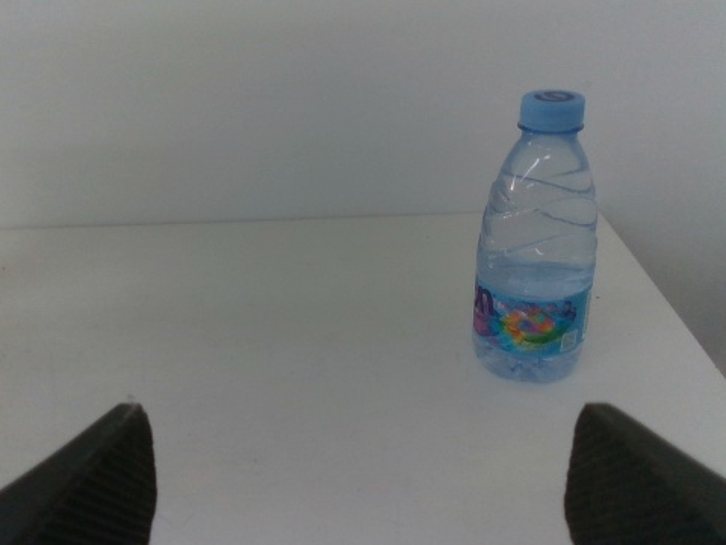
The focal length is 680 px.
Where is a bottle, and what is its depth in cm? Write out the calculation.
Position in the image: (539, 239)
Edges: (529, 380), (545, 91)
Apparent span = √((545 − 529)² + (380 − 91)²) = 289 px
True span ≈ 16.4 cm
Distance = focal length × true span / apparent span = 680 × 16.4 / 289 = 38.6 cm
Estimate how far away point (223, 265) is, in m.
0.573
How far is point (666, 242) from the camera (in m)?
0.648
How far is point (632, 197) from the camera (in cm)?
62.8
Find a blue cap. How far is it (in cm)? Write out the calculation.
Position in the image: (552, 106)
Edges: (521, 111), (583, 111)
Apparent span = 583 − 521 = 62 px
True span ≈ 2.9 cm
Distance = focal length × true span / apparent span = 680 × 2.9 / 62 = 31.8 cm
